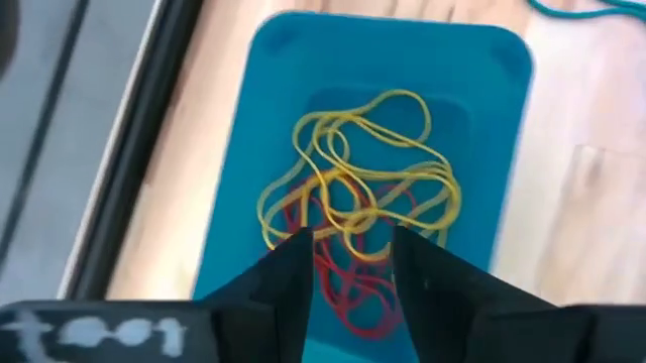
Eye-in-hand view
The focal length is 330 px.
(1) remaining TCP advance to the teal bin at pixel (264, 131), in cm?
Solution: Something like 8.6 cm.
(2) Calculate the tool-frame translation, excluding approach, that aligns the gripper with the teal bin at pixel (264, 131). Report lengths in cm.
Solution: Go 4.4 cm to the left and 2.1 cm up.
